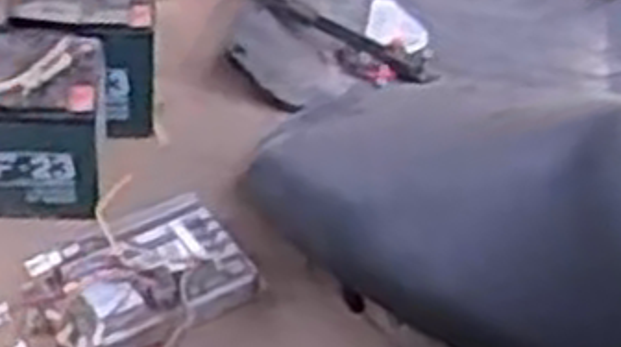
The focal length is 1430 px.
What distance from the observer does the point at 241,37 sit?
131.4 cm

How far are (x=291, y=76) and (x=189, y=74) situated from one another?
0.092 meters

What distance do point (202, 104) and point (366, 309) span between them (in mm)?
273

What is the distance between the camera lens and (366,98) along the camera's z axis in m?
1.240

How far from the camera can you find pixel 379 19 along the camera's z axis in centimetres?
134.3

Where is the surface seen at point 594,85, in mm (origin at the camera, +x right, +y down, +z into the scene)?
(250, -77, 1281)

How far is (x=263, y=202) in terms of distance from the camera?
3.815 feet

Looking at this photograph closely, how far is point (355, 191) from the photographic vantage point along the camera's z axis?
1.050 m

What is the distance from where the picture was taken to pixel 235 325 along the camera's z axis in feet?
3.773

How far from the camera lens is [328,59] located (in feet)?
4.253

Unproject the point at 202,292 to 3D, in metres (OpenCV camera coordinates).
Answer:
(-0.083, 0.091, 1.095)

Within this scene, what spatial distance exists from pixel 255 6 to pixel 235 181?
202 millimetres

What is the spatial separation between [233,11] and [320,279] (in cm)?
30.9

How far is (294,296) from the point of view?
1.142 metres

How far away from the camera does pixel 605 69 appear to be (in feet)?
4.238

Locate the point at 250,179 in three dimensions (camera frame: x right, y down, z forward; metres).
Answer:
(-0.050, 0.005, 1.199)
